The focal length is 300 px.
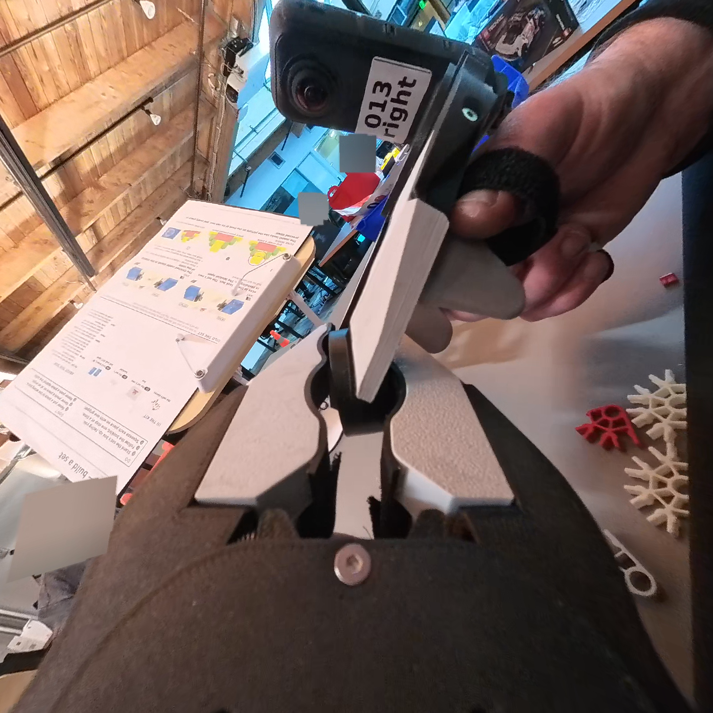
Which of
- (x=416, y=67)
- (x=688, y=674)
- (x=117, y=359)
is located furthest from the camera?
(x=117, y=359)

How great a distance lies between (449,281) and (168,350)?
15.64 inches

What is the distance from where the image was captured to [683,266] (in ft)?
0.532

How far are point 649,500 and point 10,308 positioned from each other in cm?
619.6

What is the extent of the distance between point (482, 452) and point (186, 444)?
7.3 cm

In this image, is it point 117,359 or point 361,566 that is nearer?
point 361,566

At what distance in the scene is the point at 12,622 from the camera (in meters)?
3.259

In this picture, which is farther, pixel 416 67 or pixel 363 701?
pixel 416 67

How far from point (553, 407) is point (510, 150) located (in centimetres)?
15.0

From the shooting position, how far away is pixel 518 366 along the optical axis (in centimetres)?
22.6

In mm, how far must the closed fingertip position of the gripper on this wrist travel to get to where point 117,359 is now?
400

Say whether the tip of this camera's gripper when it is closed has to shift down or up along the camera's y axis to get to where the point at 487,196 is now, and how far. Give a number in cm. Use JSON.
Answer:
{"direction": "up", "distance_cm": 3.8}

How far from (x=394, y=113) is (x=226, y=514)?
19.8 centimetres

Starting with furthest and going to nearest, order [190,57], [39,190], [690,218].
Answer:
[190,57] > [39,190] > [690,218]

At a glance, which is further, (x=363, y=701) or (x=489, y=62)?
(x=489, y=62)

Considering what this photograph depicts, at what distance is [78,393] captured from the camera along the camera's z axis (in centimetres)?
38.0

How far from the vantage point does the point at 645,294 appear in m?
0.182

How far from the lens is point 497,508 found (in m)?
0.061

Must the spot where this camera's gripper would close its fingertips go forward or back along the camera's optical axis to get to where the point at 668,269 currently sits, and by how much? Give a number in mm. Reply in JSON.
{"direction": "forward", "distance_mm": 28}

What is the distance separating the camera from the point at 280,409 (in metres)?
0.085

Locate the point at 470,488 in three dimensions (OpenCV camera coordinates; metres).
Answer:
(0.025, 0.028, 0.065)

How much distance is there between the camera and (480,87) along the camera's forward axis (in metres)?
0.102

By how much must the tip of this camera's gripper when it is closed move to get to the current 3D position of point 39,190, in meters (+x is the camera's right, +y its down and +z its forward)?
(-2.807, -1.458, 2.501)

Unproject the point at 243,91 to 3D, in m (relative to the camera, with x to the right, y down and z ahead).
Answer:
(-1.444, -3.394, 3.832)

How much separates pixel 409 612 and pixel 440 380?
0.205 feet

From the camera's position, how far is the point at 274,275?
0.391 metres

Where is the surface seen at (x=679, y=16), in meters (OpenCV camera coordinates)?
(0.138, -0.145, 0.127)
